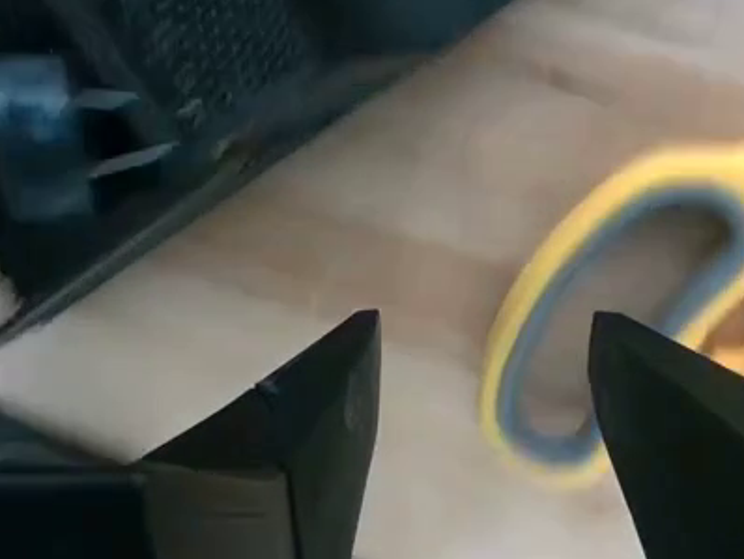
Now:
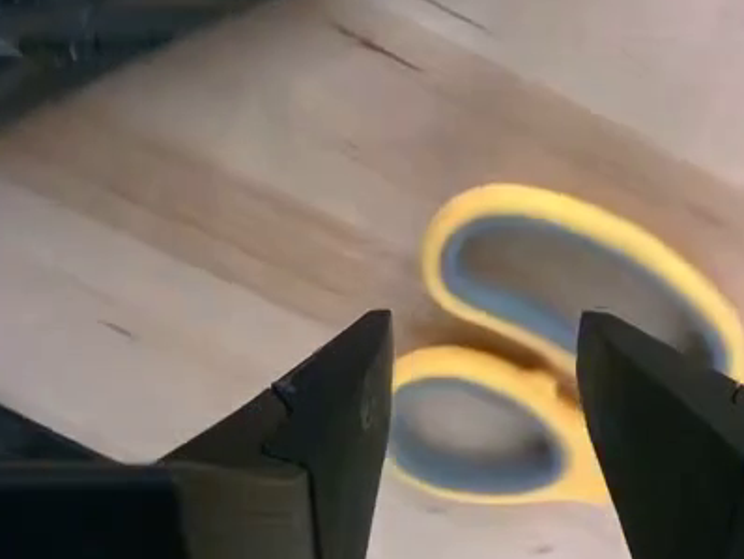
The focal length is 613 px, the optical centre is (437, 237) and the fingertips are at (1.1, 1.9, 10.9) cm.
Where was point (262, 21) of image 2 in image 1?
[438, 79]
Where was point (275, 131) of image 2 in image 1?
[454, 187]
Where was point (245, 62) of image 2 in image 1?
[421, 124]
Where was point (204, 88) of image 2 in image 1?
[378, 157]
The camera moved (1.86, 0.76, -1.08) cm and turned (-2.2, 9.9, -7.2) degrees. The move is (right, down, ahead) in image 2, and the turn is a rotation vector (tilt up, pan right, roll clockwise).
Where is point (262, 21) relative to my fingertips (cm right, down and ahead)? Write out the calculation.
Match in image 1: (438, 79)
Lens distortion: small
Without the rotation = (438, 79) rotated by (2.2, -9.9, 7.2) degrees = (353, 46)
Shift in x = 353 − 262 = 91 px
Pixels from centre = 353 − 437 = -84 px
Depth = (focal length × move right − pixels from centre × move ahead) ÷ shift = (613 × 1.86 − (-84) × (-1.08)) ÷ 91 = (1140.18 − 90.72) ÷ 91 = 1049.46 ÷ 91 = 11.5 cm
Right of the camera = (x − centre x) × depth ÷ focal length = (262 − 437) × 11.5 ÷ 613 = -3.3 cm
Down from the camera = (y − centre y) × depth ÷ focal length = (21 − 237) × 11.5 ÷ 613 = -4.1 cm
From the fingertips = (right, down, depth) − fingertips = (-3.3, -4.1, 11.5) − (1.1, 1.9, 10.9) = (-4.4, -6.0, 0.6) cm
Between the fingers? no
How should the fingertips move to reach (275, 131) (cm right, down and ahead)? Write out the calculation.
Match in image 1: (454, 187)
Lens distortion: small
Without the rotation = (454, 187) rotated by (2.2, -9.9, 7.2) degrees = (355, 158)
Shift in x = 355 − 275 = 80 px
Pixels from centre = 355 − 437 = -82 px
Depth = (focal length × move right − pixels from centre × move ahead) ÷ shift = (613 × 1.86 − (-82) × (-1.08)) ÷ 80 = (1140.18 − 88.56) ÷ 80 = 1051.62 ÷ 80 = 13.1 cm
Right of the camera = (x − centre x) × depth ÷ focal length = (275 − 437) × 13.1 ÷ 613 = -3.5 cm
Down from the camera = (y − centre y) × depth ÷ focal length = (131 − 237) × 13.1 ÷ 613 = -2.3 cm
From the fingertips = (right, down, depth) − fingertips = (-3.5, -2.3, 13.1) − (1.1, 1.9, 10.9) = (-4.6, -4.2, 2.2) cm
Between the fingers? no
